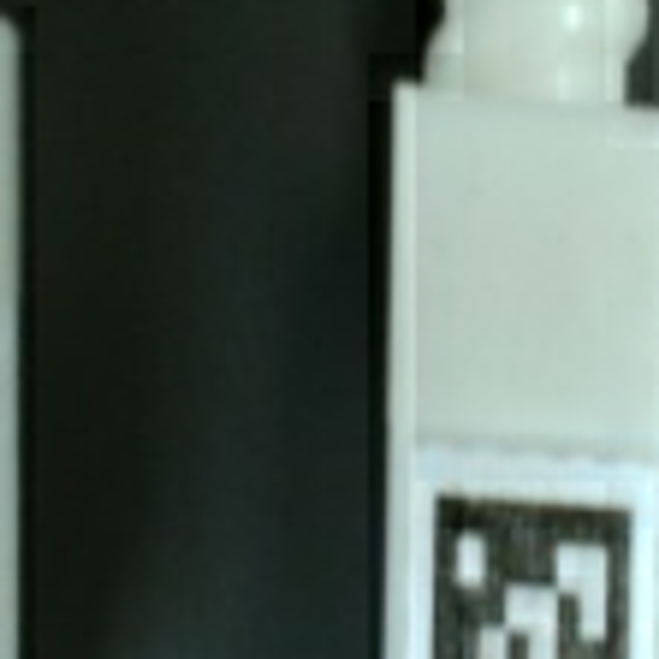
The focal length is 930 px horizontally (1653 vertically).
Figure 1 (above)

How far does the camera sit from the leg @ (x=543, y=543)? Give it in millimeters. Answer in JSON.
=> {"estimate_mm": 86}
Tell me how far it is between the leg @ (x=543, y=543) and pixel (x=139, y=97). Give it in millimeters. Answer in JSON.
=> {"estimate_mm": 61}
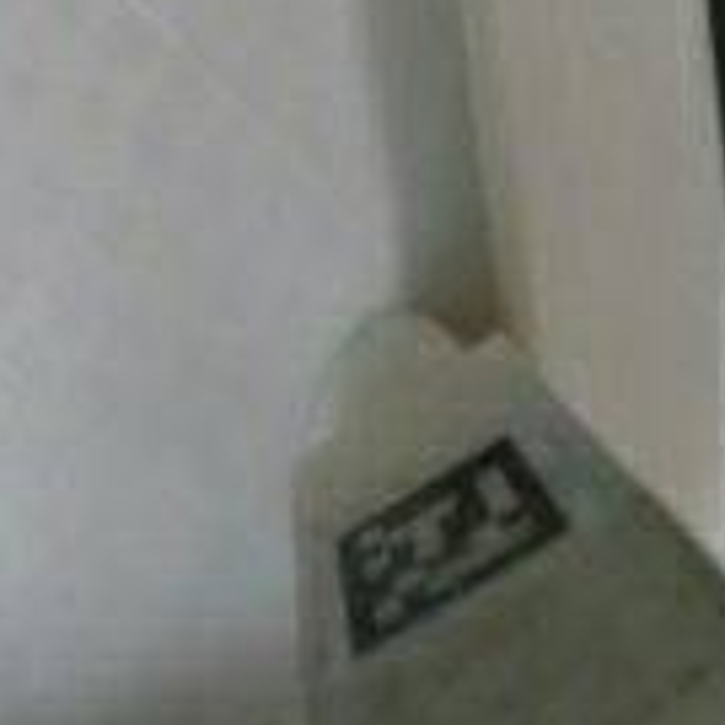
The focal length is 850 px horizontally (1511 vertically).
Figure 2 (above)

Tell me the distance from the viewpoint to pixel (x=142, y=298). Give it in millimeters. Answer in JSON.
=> {"estimate_mm": 137}
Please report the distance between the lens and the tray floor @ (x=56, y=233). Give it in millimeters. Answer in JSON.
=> {"estimate_mm": 135}
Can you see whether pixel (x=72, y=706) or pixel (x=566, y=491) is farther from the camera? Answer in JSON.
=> {"estimate": "pixel (x=72, y=706)"}
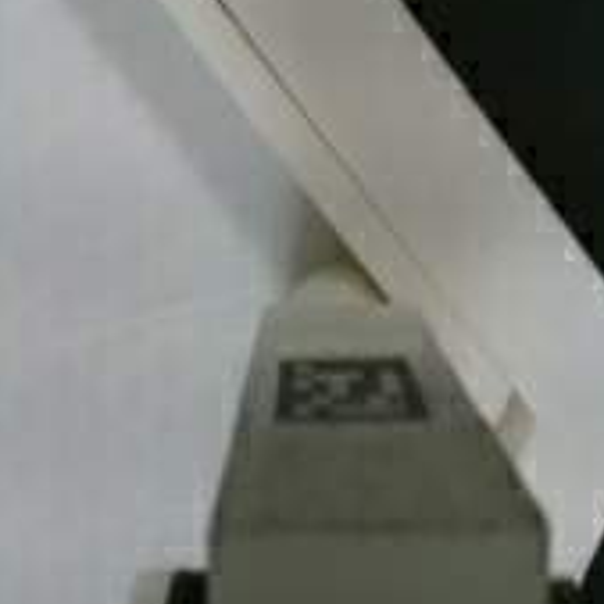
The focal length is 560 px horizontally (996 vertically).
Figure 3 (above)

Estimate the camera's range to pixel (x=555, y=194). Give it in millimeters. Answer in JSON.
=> {"estimate_mm": 134}
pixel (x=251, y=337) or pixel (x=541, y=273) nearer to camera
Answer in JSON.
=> {"estimate": "pixel (x=541, y=273)"}
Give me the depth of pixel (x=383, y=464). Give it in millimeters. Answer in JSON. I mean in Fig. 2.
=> {"estimate_mm": 100}
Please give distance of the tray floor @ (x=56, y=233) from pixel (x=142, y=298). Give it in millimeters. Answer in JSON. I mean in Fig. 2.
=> {"estimate_mm": 14}
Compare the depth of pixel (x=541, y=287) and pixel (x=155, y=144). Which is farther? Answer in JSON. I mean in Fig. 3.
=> {"estimate": "pixel (x=155, y=144)"}
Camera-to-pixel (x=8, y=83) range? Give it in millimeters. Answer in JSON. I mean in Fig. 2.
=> {"estimate_mm": 132}
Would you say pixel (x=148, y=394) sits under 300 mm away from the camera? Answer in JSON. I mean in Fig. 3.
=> {"estimate": true}
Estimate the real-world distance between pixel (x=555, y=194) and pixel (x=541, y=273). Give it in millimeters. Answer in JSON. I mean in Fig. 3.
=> {"estimate_mm": 29}
